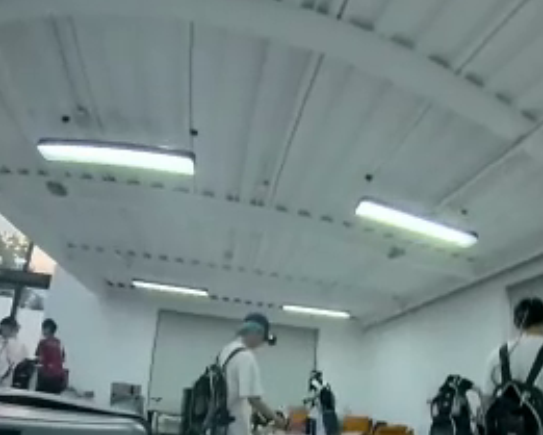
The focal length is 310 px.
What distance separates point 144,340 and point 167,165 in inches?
175.30

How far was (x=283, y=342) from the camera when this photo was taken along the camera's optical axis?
565.1 centimetres

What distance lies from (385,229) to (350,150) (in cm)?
129.7

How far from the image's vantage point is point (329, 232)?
3.485 m

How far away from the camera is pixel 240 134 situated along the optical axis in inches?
102.35

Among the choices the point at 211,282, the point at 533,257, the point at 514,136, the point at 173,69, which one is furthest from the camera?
the point at 211,282

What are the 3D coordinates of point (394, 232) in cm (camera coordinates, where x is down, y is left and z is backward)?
(11.0, -136.1, -343.8)

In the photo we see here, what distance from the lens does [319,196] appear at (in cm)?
314.7

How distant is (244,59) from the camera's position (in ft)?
6.662

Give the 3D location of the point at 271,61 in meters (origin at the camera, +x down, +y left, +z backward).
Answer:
(-0.951, 0.026, -2.011)

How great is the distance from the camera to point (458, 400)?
2404mm

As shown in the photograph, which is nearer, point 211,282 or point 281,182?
point 281,182

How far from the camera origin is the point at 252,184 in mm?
3124

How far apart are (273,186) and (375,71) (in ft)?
5.058

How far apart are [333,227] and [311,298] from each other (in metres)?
2.016

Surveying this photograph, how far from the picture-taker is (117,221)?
404.1cm

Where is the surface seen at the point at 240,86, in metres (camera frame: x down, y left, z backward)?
(-0.867, 0.219, -2.214)

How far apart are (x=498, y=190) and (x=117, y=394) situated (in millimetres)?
6645

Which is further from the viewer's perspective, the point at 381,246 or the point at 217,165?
the point at 381,246

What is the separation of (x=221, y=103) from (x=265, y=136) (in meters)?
0.413

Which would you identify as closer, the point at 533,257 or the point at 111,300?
the point at 533,257

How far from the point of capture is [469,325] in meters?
3.595

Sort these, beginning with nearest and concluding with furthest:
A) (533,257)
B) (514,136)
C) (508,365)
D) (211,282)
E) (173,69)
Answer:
1. (508,365)
2. (514,136)
3. (173,69)
4. (533,257)
5. (211,282)
